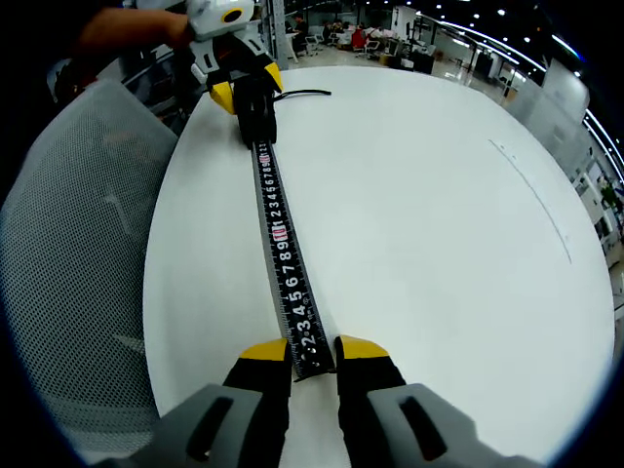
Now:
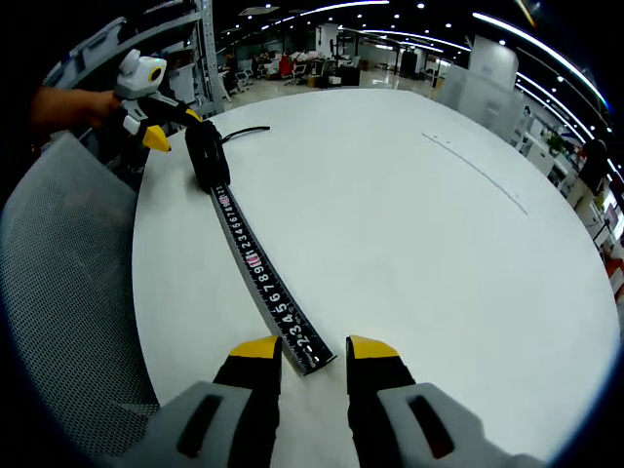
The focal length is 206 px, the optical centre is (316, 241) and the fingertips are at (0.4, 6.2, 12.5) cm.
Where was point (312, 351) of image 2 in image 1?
[315, 353]
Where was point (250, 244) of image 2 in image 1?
[280, 213]
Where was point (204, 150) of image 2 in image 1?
[251, 104]
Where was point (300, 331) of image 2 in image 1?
[309, 329]
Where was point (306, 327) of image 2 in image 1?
[316, 326]
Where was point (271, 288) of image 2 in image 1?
[291, 270]
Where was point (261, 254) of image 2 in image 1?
[290, 229]
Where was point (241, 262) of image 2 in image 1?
[265, 233]
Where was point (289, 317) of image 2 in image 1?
[301, 309]
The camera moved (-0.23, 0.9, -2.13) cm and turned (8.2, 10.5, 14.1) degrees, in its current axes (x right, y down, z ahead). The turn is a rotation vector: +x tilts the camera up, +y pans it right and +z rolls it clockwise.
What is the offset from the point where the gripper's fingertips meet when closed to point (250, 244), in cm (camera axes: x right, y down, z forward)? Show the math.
Match in image 1: (280, 213)
Lens distortion: too large to triangulate
Depth: about 18.3 cm
Right of the camera: about -6.1 cm
Down from the camera: about 0.3 cm
From the fingertips = (right, down, depth) - fingertips = (-6.1, 0.3, 18.3) - (0.4, 6.2, 12.5) = (-6.5, -5.9, 5.8) cm
Is that point where the fingertips would close? no
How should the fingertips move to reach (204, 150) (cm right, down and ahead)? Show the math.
Match in image 1: (251, 104)
Lens distortion: too large to triangulate
Depth: about 21.3 cm
Right of the camera: about -14.0 cm
Down from the camera: about -11.3 cm
From the fingertips = (right, down, depth) - fingertips = (-14.0, -11.3, 21.3) - (0.4, 6.2, 12.5) = (-14.4, -17.5, 8.8) cm
Is that point where the fingertips would close? no
